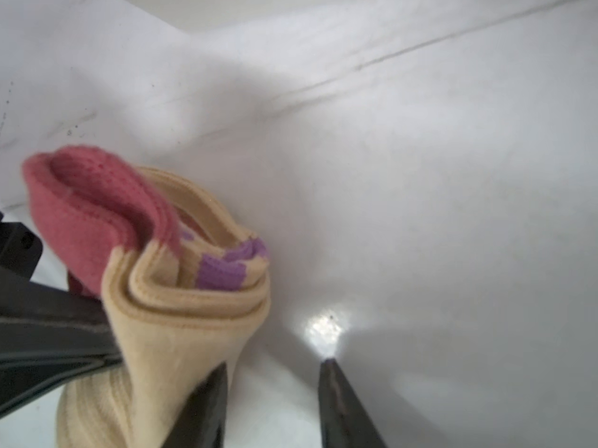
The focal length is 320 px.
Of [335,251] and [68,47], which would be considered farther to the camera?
[68,47]

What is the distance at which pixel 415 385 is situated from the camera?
3.81 inches

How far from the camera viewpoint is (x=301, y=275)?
0.11m

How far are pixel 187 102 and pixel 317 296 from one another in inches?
3.18

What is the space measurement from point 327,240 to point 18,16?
206 mm

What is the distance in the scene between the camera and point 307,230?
0.10 metres

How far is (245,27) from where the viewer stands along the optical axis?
10.0 centimetres

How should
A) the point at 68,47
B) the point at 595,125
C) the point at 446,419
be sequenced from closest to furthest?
1. the point at 595,125
2. the point at 446,419
3. the point at 68,47

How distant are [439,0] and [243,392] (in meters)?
0.13

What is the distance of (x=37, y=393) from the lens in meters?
0.10

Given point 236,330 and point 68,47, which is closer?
point 236,330

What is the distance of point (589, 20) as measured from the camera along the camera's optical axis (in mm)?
71

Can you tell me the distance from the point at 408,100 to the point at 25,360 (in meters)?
0.12

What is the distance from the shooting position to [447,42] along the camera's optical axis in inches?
3.16

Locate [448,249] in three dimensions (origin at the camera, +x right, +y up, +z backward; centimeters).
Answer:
(3.8, -0.6, -8.8)

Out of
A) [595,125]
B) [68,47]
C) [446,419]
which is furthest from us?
[68,47]

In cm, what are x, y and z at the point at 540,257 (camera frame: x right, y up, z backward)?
(5.6, -0.7, -8.1)

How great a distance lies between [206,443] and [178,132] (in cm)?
9.4

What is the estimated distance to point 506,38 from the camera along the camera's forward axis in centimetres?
7.6

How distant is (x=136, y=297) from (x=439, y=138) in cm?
8.0

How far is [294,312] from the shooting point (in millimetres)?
109

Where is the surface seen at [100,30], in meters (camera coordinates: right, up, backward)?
(-0.090, 0.081, -0.129)

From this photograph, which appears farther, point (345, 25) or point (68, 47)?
point (68, 47)
